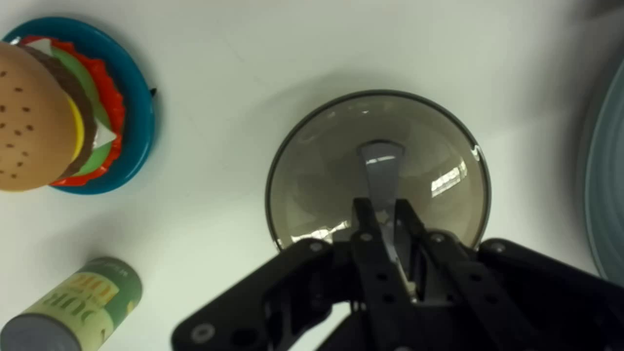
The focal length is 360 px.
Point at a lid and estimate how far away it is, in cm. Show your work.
Pixel: (382, 147)
Edges: (270, 170), (486, 167)
Apparent size = sqrt((486 - 270)^2 + (170 - 167)^2) = 216 px
Real size: about 10.9 cm
Depth = focal length * real size / apparent size = 360 * 10.9 / 216 = 18.2 cm
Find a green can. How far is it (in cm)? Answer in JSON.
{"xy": [72, 320], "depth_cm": 19.0}
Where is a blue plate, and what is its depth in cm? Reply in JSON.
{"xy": [96, 45], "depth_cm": 18.9}
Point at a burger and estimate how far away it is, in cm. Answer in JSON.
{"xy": [61, 99], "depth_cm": 15.9}
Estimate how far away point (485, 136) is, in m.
0.20
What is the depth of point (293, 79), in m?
0.20
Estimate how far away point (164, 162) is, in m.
0.22
